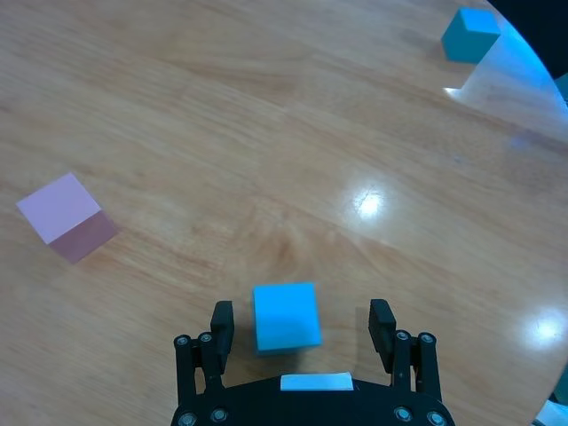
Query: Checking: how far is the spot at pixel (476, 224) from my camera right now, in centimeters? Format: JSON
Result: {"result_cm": 23.8}
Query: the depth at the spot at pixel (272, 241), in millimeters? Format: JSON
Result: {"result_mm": 214}
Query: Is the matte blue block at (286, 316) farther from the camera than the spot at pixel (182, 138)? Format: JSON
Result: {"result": false}
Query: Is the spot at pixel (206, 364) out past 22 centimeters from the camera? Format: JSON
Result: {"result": false}
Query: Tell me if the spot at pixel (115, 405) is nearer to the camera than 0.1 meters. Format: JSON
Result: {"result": false}
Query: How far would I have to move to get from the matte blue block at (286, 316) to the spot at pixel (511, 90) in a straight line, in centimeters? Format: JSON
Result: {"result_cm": 29.1}
